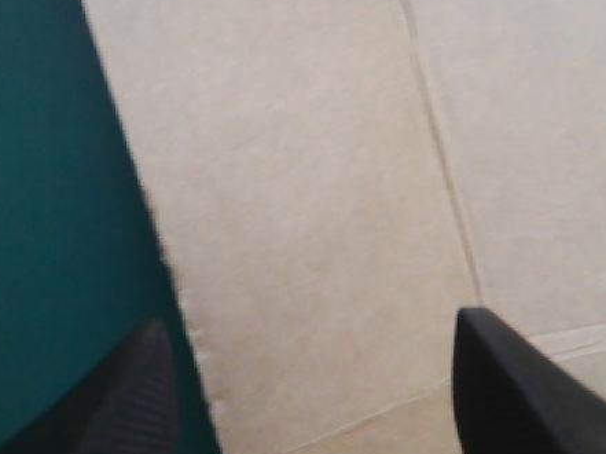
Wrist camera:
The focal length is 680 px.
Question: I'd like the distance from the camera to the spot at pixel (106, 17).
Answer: The depth is 8.9 inches.

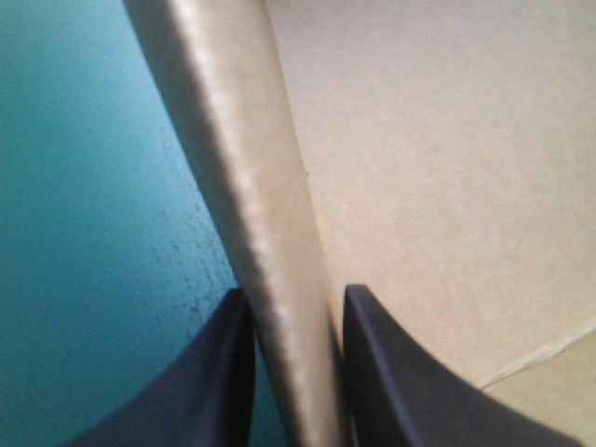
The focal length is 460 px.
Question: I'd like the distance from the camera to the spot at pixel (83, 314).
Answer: The depth is 14.1 inches.

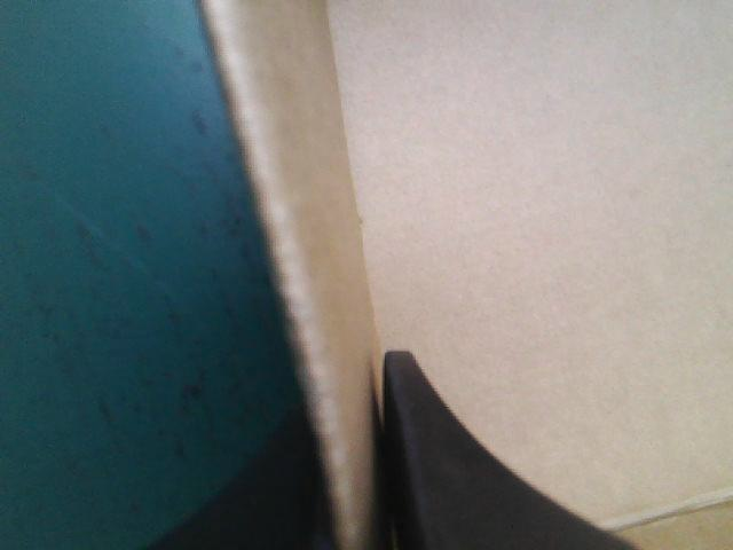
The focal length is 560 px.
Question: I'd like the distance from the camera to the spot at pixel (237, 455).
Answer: The depth is 6.9 inches.

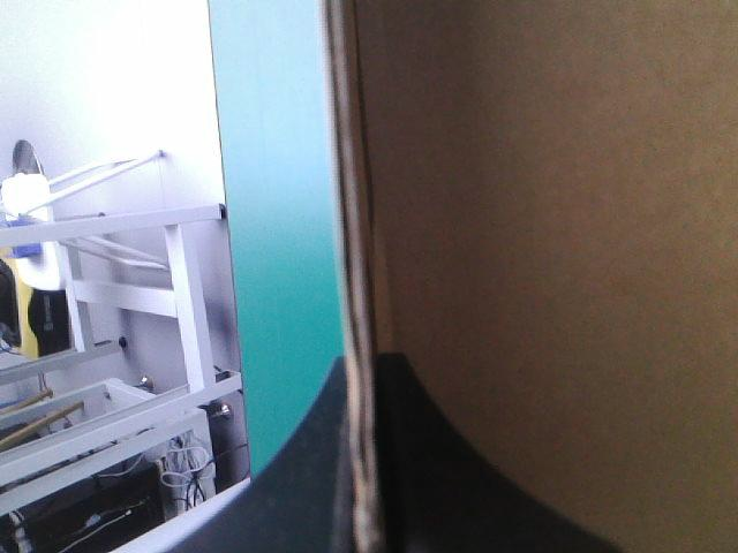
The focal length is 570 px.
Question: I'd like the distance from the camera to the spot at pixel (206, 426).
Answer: The depth is 98.5 inches.

